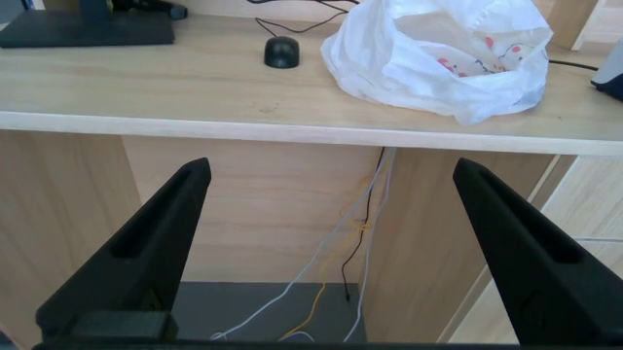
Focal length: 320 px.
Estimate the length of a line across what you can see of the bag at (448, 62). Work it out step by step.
Real span ≈ 27.9 cm
Edges: (325, 62), (547, 62)
Span in pixels = 547 - 325 = 222 px
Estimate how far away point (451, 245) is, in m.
0.558
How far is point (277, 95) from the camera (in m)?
0.364
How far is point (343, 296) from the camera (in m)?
1.144
